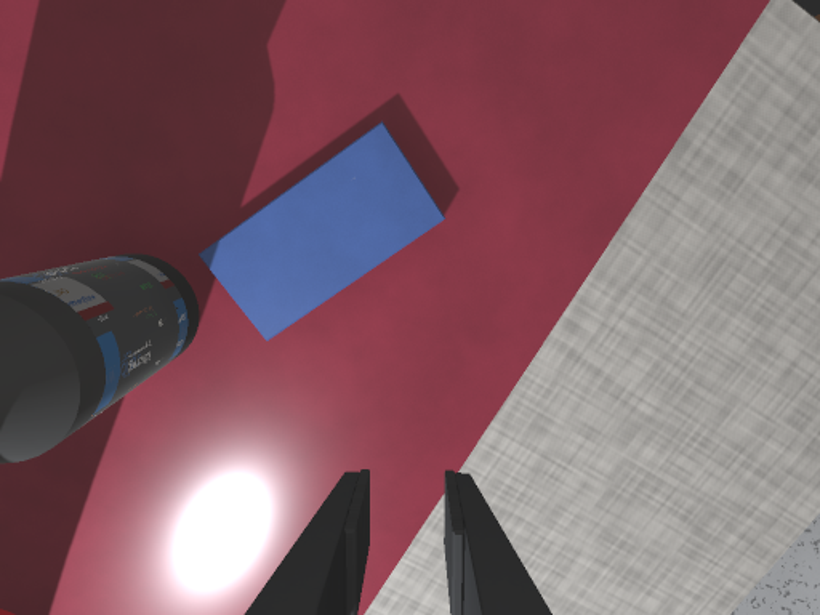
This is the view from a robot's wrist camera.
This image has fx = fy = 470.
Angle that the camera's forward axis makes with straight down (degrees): 13°
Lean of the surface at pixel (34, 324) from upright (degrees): 31°
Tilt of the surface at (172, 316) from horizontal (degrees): 90°
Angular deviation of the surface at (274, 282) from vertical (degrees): 90°
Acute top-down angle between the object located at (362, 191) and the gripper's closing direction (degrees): 34°
